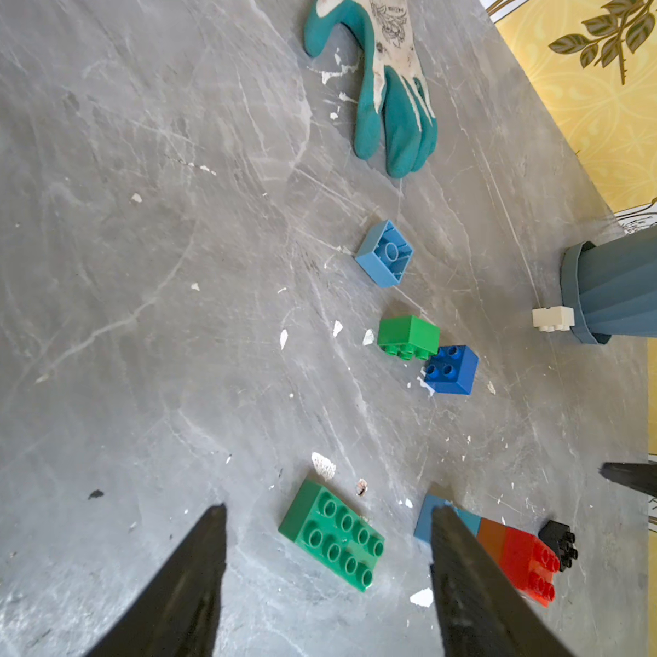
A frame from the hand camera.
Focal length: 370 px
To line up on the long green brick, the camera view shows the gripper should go down.
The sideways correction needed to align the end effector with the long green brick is 0.2 in to the right.
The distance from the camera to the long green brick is 8.4 in.
